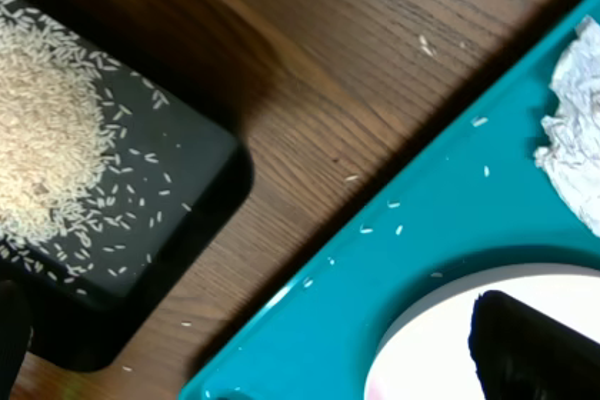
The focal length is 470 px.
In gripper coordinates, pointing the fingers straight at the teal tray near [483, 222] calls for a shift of 0.125 metres to the right and 0.074 metres down.
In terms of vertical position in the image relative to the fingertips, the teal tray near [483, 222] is further up.
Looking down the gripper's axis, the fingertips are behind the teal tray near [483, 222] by 0.134 metres.
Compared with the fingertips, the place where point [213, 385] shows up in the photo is lower.
